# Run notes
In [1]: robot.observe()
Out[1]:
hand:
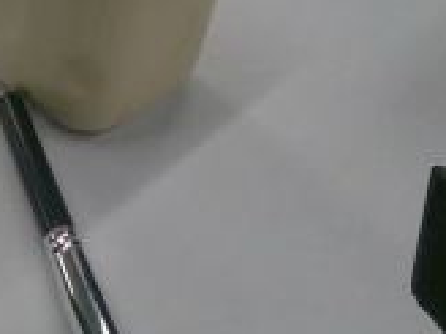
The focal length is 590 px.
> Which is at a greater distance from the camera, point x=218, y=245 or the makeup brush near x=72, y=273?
point x=218, y=245
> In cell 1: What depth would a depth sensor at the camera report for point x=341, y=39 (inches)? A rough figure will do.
approximately 13 in
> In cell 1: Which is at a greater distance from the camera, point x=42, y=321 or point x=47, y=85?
point x=47, y=85
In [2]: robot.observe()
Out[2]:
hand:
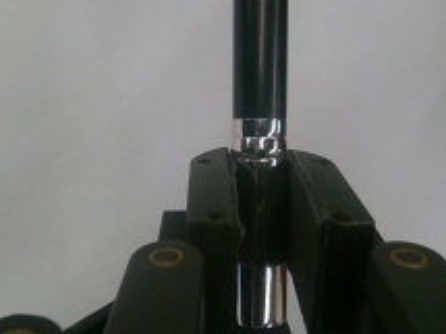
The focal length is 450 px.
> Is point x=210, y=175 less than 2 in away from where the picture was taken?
no
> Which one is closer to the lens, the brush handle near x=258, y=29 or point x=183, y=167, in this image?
the brush handle near x=258, y=29
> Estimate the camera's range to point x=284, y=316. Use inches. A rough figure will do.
approximately 4 in
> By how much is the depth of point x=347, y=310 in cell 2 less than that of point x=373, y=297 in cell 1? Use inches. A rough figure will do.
6 in
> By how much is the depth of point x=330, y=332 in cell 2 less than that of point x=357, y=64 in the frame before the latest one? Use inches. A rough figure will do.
10 in
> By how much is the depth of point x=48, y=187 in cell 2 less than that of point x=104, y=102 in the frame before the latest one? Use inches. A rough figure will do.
3 in
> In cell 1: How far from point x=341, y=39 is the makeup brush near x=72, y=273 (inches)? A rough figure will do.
approximately 8 in
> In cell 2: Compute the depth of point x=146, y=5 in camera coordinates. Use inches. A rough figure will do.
approximately 7 in
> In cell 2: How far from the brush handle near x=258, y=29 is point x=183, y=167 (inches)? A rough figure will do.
approximately 4 in
